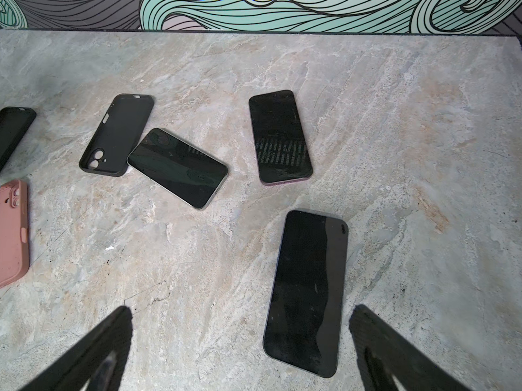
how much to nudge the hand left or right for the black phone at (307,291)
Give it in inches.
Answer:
right: 2.9
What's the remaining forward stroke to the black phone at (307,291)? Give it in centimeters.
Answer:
10.1
